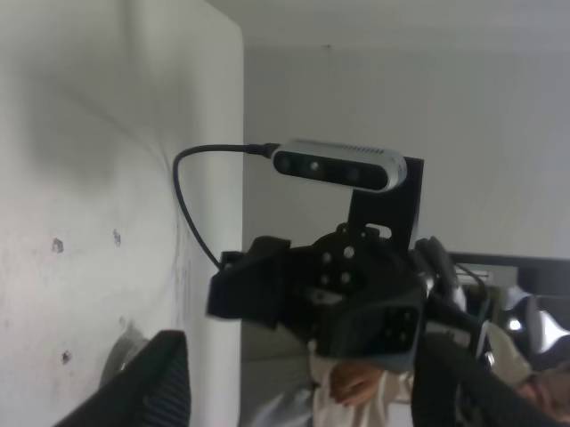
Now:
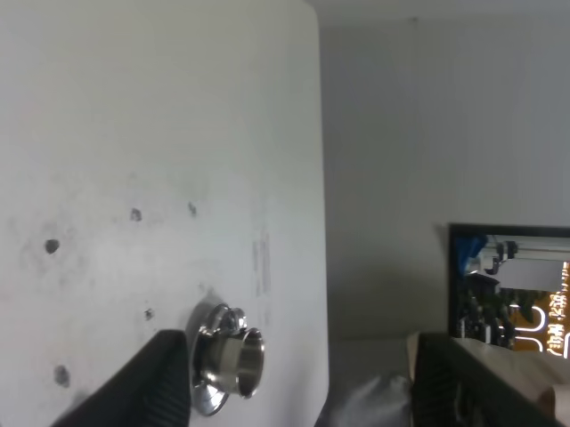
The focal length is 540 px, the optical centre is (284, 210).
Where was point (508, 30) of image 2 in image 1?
[414, 66]
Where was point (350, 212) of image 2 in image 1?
[260, 232]
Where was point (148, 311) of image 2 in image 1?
[65, 354]
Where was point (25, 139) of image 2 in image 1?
out of view
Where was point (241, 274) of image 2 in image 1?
[162, 304]
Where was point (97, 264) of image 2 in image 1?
[13, 304]
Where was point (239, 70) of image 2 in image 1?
[168, 88]
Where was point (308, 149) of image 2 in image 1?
[229, 170]
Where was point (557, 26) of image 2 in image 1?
[458, 65]
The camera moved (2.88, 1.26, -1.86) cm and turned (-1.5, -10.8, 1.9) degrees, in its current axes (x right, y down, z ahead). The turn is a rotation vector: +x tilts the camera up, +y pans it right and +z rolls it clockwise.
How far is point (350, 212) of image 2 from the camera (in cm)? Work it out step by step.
Match in image 1: (260, 232)
Lens distortion: small
Corrected for the turn = (260, 232) rotated by (1.5, 10.8, -1.9) degrees = (363, 217)
Shift in x = 363 − 350 = 13 px
Pixels from centre = 363 − 284 = 79 px
Depth = (focal length × move right − pixels from centre × move ahead) / shift = (540 × 2.88 − 79 × (-1.86)) / 13 = (1555.2 − (-146.94)) / 13 = 1702.14 / 13 = 130.9 cm
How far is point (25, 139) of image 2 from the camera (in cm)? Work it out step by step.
Match in image 1: out of view, so can't triangulate
Estimated depth ≈ 27.6 cm
